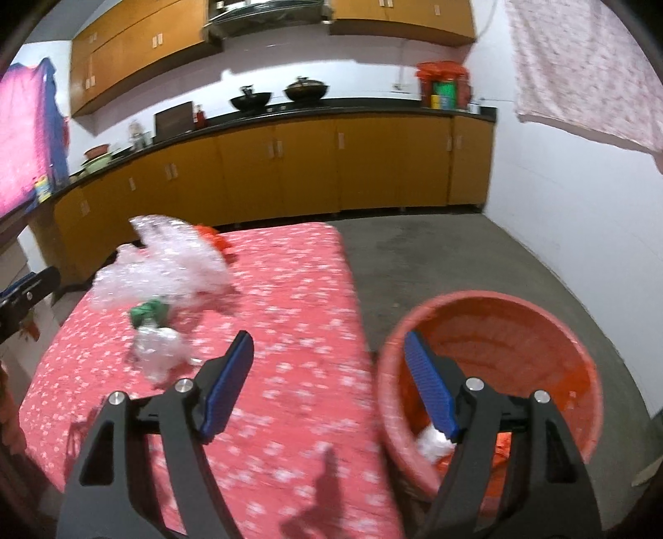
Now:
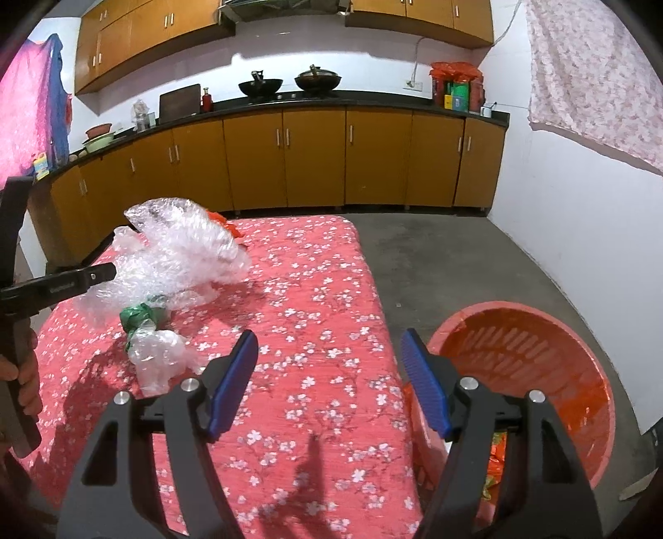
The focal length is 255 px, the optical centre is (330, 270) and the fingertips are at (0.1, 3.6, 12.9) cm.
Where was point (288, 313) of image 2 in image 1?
[270, 310]
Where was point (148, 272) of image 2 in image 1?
[149, 278]
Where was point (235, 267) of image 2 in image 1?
[223, 272]
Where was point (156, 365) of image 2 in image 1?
[157, 357]
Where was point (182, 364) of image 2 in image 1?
[179, 356]
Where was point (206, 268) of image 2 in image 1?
[198, 274]
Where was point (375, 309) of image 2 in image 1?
[349, 303]
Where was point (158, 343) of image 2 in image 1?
[159, 338]
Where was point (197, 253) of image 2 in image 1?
[190, 260]
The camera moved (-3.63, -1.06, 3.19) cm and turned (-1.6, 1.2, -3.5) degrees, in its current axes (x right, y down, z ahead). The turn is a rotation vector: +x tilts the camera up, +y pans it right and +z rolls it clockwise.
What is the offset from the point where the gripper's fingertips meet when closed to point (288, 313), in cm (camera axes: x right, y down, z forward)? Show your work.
In image 1: (270, 310)
Lens distortion: small
With the camera's turn undone = (270, 310) rotated by (1.6, -1.2, 3.5) degrees = (262, 299)
Shift in x = 262 - 288 = -26 px
Pixels from centre = 262 - 330 = -68 px
Depth = (focal length * move right - pixels from centre * move ahead) / shift = (255 * (-3.63) - (-68) * 3.19) / (-26) = (-925.65 - (-216.92)) / (-26) = -708.73 / (-26) = 27.3 cm
Right of the camera = (x - centre x) * depth / focal length = (288 - 330) * 27.3 / 255 = -4.5 cm
Down from the camera = (y - centre y) * depth / focal length = (313 - 270) * 27.3 / 255 = 4.6 cm
From the fingertips = (right, down, depth) - fingertips = (-4.5, 4.6, 27.3) - (0.1, 3.6, 12.9) = (-4.6, 1.0, 14.4) cm
Is that point where the fingertips would close? no
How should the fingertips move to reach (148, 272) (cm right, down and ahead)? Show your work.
In image 1: (149, 278)
Lens distortion: too large to triangulate
Depth ≈ 22.1 cm
Right of the camera ≈ -19.4 cm
Down from the camera ≈ 0.2 cm
From the fingertips = (right, down, depth) - fingertips = (-19.4, 0.2, 22.1) - (0.1, 3.6, 12.9) = (-19.5, -3.4, 9.2) cm
Is that point where the fingertips would close? no
